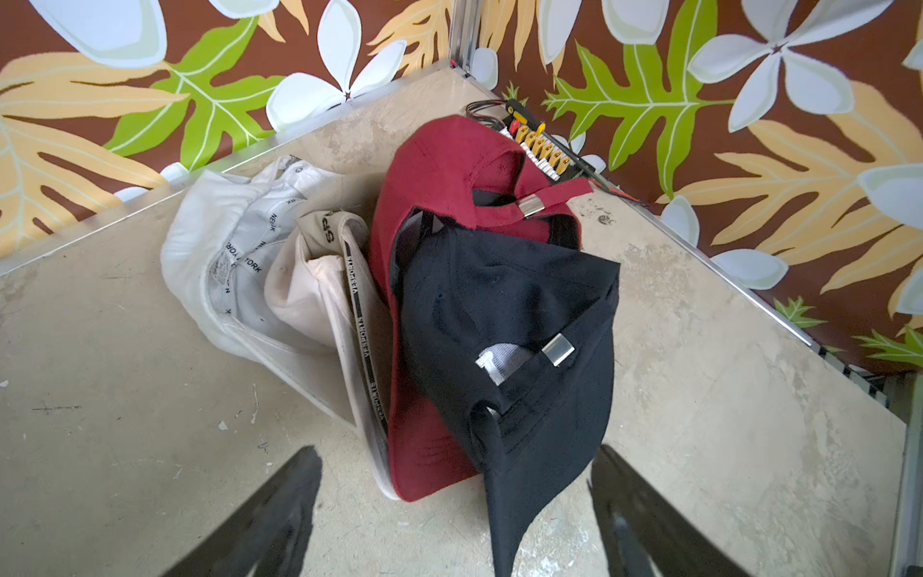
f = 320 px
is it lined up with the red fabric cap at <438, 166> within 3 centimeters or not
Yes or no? No.
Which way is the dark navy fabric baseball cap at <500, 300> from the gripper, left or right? Right.
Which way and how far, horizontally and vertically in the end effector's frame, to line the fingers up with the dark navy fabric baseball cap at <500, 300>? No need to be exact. 4 centimeters to the right and 5 centimeters down.
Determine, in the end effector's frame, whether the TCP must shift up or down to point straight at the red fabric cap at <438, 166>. Up.
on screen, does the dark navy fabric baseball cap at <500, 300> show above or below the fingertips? Above.
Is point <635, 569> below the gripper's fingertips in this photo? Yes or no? Yes.
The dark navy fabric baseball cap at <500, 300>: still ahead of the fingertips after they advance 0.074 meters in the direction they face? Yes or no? Yes.
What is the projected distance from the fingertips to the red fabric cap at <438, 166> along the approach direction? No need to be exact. 15 centimeters.
